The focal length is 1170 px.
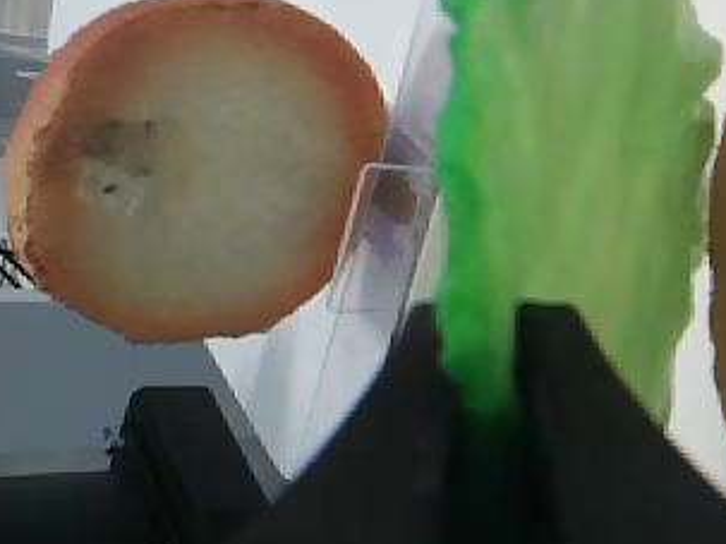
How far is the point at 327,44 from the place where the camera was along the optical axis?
0.299 meters

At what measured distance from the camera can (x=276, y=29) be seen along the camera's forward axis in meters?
0.292

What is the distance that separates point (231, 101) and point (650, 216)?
178mm

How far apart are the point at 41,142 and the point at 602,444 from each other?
21.6 centimetres

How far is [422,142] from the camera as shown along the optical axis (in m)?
0.319

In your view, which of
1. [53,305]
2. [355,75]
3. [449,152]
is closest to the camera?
[449,152]

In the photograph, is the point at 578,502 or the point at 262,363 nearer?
the point at 578,502

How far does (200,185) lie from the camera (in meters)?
0.300

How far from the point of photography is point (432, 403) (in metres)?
0.097

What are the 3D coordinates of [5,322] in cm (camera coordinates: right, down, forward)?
(-27.6, 3.6, 96.6)

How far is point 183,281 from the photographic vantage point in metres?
0.309

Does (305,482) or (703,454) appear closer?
(305,482)

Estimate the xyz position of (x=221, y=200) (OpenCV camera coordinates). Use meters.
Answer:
(-0.036, -0.019, 0.304)

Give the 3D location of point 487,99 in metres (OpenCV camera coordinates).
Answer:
(0.012, -0.016, 0.108)

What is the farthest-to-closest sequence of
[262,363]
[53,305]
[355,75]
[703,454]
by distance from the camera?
[53,305]
[262,363]
[355,75]
[703,454]

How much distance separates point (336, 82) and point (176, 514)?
0.660 ft

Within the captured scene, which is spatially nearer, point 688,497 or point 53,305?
point 688,497

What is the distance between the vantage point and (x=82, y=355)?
997mm

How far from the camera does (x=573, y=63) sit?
0.121 metres

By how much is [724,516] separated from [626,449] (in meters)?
0.011

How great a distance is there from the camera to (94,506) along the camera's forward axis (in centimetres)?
45.5

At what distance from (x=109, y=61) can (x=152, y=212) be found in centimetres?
4.0

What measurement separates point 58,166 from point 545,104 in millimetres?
189
